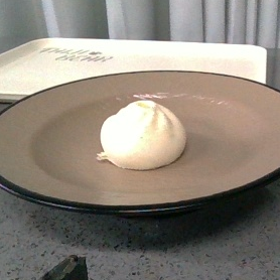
- Estimate the distance that separates the spot at (x=194, y=87) and the bun at (x=144, y=135). Use a full sentence.
- The Euclidean distance from the spot at (x=194, y=87) to the bun at (x=144, y=135) measures 11.1 centimeters.
- The bun at (x=144, y=135) vs the plate at (x=218, y=122), which is nearer the lens? Use a full sentence.
- Of the bun at (x=144, y=135) and the plate at (x=218, y=122), the camera is closer to the bun.
- For the log: distance between the spot at (x=12, y=267) and the spot at (x=271, y=162)? Use a full sentence.
- The distance of the spot at (x=12, y=267) from the spot at (x=271, y=162) is about 15.7 centimeters.
- I'd like the distance from the camera to the spot at (x=187, y=49). Use a full sentence.
- The spot at (x=187, y=49) has a depth from the camera of 66.5 centimeters.
- The spot at (x=190, y=149) and the spot at (x=196, y=44): which is further from the camera? Use a full sentence.
- Checking the spot at (x=190, y=149) against the spot at (x=196, y=44), the farther from the camera turns out to be the spot at (x=196, y=44).
- Nearer to camera: the spot at (x=271, y=162), or the spot at (x=194, y=87)? Use a full sentence.
- Weighing the spot at (x=271, y=162) against the spot at (x=194, y=87) for camera distance, the nearer is the spot at (x=271, y=162).
- Camera-to-spot at (x=260, y=252) range? Use a full sentence.
- From the viewpoint of this photo, the spot at (x=260, y=252) is 21.8 centimeters away.
- Along the viewing direction, how far away is the spot at (x=12, y=267)? Use a full sentence.
- From the lens, the spot at (x=12, y=267) is about 22.9 centimeters away.
